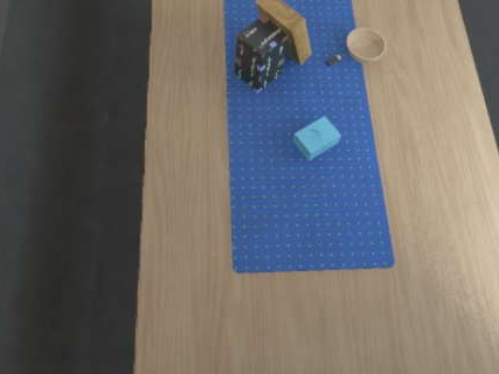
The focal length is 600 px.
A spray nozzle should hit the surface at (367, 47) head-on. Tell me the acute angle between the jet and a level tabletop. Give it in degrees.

88

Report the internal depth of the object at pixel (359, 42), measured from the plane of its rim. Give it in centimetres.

2.1

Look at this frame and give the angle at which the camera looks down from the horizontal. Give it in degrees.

65

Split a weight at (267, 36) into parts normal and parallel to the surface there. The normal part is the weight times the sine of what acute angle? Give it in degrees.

90

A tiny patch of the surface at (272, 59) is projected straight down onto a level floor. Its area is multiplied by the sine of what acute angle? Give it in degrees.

0

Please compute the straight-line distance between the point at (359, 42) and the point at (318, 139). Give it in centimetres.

23.6

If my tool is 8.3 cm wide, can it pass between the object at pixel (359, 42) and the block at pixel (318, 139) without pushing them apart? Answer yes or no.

Yes

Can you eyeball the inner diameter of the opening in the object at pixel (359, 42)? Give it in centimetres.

6.7

